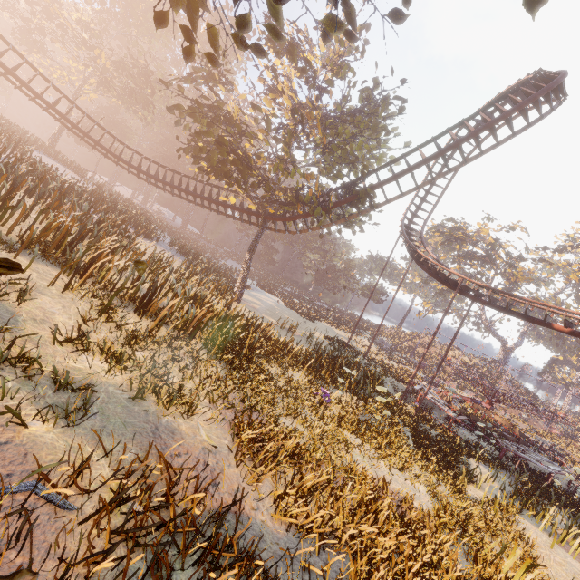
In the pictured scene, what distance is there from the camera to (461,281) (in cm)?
1834

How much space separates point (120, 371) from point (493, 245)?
52.3 m

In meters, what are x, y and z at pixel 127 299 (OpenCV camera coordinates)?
(-4.94, 0.29, 8.80)

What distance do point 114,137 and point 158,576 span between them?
1261 inches

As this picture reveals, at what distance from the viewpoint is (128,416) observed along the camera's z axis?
427 centimetres

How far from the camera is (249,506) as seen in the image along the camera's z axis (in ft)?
13.3

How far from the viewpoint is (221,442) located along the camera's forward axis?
5062 millimetres

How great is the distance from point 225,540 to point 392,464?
26.4 feet

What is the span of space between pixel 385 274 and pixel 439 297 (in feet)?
46.4

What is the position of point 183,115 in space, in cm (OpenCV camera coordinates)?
(-664, -1088, 1809)

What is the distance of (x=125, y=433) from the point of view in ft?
12.9

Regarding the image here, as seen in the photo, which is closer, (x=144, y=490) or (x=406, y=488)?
(x=144, y=490)

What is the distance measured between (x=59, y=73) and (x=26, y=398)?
55.5m

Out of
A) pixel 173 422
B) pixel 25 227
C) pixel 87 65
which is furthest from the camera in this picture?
pixel 87 65

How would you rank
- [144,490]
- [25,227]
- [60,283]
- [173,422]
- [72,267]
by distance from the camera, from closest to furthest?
1. [144,490]
2. [173,422]
3. [60,283]
4. [72,267]
5. [25,227]

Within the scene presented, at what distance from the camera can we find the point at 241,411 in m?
6.52

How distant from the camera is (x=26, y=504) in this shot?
8.21ft

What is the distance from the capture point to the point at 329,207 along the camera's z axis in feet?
62.0

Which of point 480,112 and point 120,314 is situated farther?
point 480,112

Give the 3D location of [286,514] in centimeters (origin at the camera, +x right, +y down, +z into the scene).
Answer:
(-5, 321, 415)

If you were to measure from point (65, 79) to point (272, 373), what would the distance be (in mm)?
53666

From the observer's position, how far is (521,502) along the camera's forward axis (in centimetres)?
1384

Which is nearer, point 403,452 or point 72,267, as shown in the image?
point 72,267
